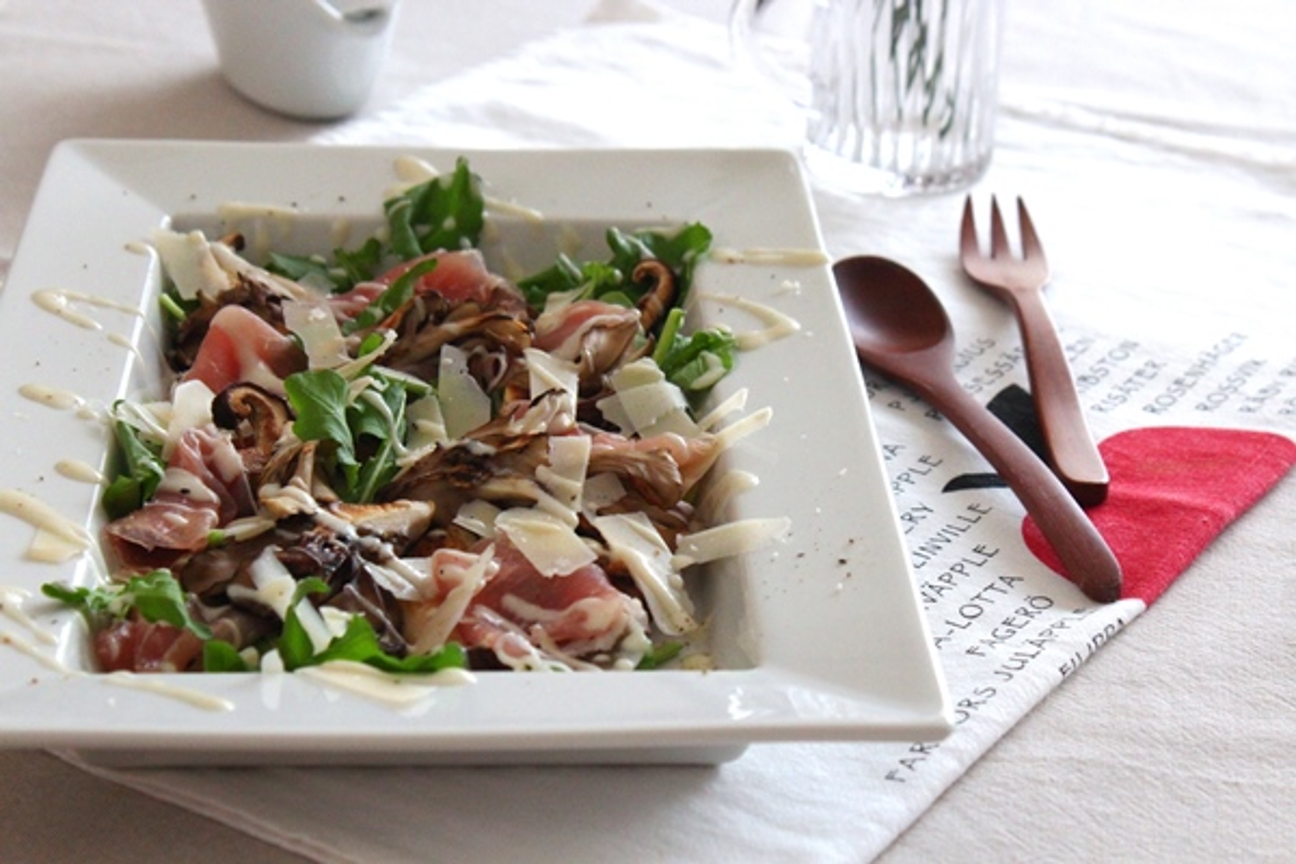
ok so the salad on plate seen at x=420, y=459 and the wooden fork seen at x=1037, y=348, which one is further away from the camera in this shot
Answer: The wooden fork.
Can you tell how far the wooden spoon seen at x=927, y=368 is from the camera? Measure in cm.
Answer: 87.3 cm.
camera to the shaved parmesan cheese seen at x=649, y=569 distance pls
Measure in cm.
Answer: 71.1 cm.
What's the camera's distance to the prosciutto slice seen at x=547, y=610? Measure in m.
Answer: 0.696 m.
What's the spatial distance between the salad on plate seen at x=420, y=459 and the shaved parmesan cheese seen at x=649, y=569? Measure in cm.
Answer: 8.1 cm.
